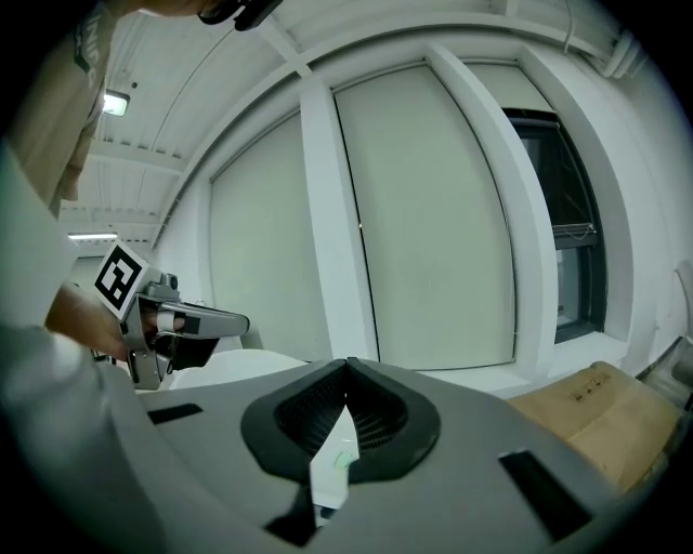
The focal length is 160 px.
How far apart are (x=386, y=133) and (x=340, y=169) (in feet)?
1.297

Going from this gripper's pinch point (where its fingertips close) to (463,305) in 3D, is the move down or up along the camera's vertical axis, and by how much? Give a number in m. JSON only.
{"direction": "down", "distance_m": 0.084}

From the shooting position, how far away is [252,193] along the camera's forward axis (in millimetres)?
1236

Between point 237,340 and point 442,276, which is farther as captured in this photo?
point 237,340

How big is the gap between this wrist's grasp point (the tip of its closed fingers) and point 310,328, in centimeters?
103.6

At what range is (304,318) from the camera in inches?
42.68

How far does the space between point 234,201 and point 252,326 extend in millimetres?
1219

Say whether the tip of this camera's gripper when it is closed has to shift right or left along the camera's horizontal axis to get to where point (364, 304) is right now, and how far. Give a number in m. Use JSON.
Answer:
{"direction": "right", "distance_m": 0.094}

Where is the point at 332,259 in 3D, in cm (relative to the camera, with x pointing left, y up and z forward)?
(6.9, 9.4, 80.5)

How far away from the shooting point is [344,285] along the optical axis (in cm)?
78.9

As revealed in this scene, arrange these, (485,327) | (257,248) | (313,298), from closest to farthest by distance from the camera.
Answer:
(485,327) < (313,298) < (257,248)

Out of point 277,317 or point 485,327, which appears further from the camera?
point 277,317

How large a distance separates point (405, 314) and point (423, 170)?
777 mm

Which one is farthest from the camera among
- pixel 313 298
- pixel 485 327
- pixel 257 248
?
pixel 257 248

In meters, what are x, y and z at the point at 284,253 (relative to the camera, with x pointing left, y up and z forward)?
(0.447, 0.175, 1.119)

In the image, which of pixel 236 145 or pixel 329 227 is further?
pixel 236 145

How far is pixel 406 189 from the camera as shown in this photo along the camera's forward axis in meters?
0.778

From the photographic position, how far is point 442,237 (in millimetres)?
732

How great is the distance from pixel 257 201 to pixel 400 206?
1.154 meters

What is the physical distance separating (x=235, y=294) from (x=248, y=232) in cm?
61.4

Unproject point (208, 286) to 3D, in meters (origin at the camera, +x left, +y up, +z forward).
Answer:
(1.533, -0.089, 1.498)

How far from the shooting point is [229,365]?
2.624ft

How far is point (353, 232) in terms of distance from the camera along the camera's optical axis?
806 mm

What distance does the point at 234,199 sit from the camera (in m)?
1.351

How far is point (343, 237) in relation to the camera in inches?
30.58

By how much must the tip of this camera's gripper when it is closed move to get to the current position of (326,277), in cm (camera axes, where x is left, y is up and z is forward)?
(9.7, 5.6, 71.7)

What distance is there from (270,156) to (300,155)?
0.366 meters
